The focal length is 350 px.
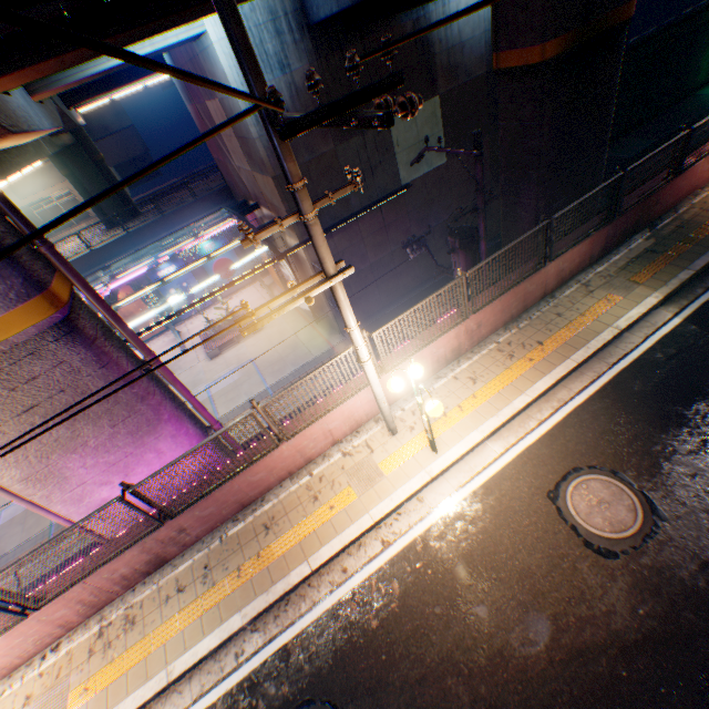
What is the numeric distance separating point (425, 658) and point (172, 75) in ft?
23.0

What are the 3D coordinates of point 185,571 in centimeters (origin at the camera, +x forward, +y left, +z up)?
(703, 335, -430)

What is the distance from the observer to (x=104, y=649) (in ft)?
21.1

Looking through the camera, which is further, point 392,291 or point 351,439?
point 392,291

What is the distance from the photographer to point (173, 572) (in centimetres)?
709

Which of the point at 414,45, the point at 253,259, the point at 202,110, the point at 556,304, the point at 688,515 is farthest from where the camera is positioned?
the point at 253,259

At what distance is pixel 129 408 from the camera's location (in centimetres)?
698

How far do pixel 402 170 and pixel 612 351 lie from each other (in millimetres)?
14007

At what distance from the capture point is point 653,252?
950cm

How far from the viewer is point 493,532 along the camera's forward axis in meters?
6.11

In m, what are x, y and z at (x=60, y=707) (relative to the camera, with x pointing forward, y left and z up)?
(5.98, 4.96, -5.95)

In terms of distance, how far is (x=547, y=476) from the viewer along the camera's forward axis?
6.49 m

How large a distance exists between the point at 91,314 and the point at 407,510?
709 centimetres

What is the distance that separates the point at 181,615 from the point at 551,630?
6169mm

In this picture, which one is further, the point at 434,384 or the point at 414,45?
the point at 414,45

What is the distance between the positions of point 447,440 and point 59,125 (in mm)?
16608

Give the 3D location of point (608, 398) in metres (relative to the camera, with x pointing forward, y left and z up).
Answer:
(7.21, -5.17, -0.89)

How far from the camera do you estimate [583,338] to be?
26.8ft

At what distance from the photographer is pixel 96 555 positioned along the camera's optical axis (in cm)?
623

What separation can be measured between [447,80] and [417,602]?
20.6 m

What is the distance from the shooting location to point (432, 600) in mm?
5680

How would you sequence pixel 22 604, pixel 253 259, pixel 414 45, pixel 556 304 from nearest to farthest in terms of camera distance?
pixel 22 604 < pixel 556 304 < pixel 414 45 < pixel 253 259

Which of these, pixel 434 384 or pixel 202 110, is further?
pixel 202 110
